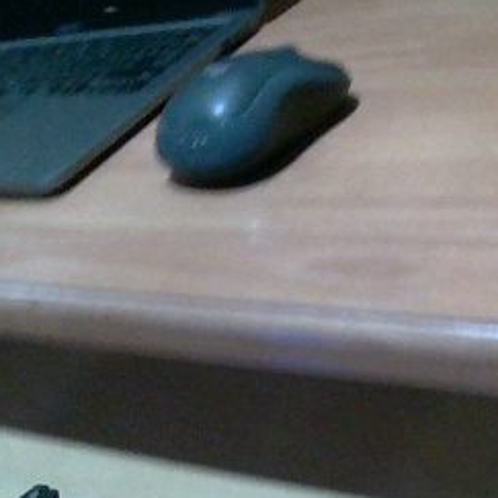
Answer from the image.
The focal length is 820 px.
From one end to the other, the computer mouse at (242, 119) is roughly 8 cm.
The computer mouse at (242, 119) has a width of 5 cm.
